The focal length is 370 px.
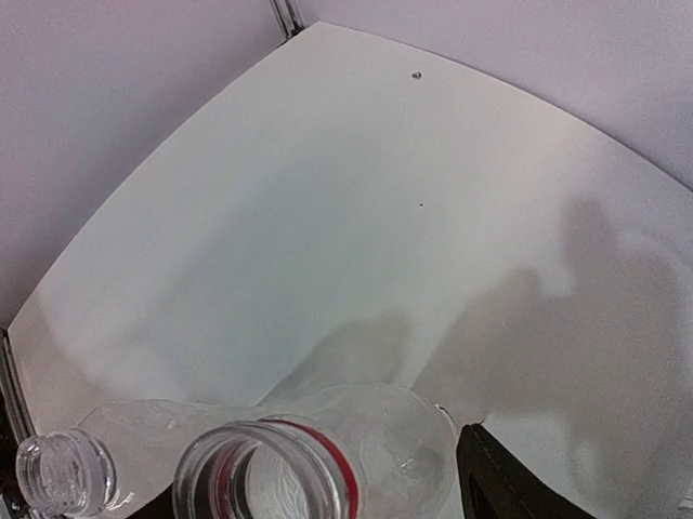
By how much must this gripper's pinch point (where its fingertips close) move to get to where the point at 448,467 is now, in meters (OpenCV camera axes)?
(0.068, 0.093, 0.128)

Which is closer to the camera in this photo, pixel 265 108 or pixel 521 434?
pixel 521 434

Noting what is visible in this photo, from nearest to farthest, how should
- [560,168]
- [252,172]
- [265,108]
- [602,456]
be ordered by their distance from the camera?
[602,456] < [560,168] < [252,172] < [265,108]

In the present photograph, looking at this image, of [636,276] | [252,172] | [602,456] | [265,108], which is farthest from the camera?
[265,108]

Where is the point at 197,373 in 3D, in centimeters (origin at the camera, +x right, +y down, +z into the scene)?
(-13.4, 10.3, 30.0)

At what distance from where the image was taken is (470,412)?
0.243 m

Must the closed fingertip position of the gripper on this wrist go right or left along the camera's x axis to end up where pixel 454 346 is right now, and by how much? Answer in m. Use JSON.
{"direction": "right", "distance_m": 0.079}

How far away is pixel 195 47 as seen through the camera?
1.538 ft

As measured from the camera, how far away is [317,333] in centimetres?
29.5

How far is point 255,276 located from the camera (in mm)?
331

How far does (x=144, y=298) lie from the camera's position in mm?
347

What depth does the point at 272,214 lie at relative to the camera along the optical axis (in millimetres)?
358

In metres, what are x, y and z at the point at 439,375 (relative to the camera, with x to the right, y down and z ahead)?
(0.068, 0.088, 0.260)

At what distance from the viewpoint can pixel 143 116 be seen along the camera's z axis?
1.548 feet

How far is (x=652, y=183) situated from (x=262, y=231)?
1.318ft

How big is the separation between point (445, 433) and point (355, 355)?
9.1 centimetres

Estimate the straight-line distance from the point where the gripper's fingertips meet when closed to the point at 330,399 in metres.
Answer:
0.181

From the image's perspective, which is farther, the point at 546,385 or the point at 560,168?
the point at 560,168

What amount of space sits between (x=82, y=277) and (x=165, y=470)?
0.887ft

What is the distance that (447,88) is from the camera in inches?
15.24

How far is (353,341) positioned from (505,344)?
11.8 centimetres

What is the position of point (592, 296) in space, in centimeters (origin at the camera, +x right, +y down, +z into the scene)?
(20.0, 3.2, 25.6)

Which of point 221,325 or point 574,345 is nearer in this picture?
point 574,345

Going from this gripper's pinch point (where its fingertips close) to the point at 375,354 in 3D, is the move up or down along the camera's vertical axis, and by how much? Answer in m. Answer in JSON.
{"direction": "down", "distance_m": 0.021}

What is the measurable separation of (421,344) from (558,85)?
12.20 inches

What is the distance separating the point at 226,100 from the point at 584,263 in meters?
0.476

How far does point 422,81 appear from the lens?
40.0 centimetres
